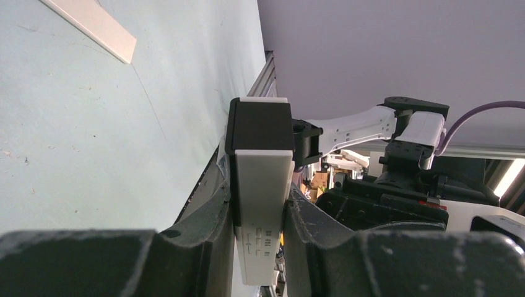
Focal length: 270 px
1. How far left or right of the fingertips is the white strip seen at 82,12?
Left by 13.8cm
